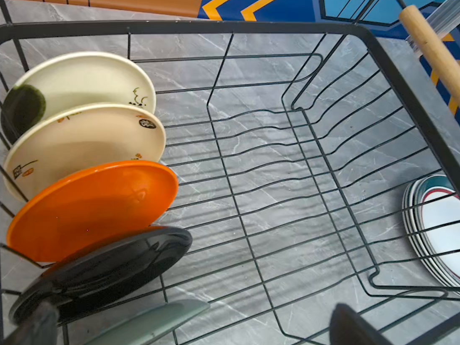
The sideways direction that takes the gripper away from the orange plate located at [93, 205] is right.
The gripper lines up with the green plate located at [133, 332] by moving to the left.
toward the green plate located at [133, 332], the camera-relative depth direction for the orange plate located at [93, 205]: closer
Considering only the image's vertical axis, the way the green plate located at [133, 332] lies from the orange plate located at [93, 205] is down.
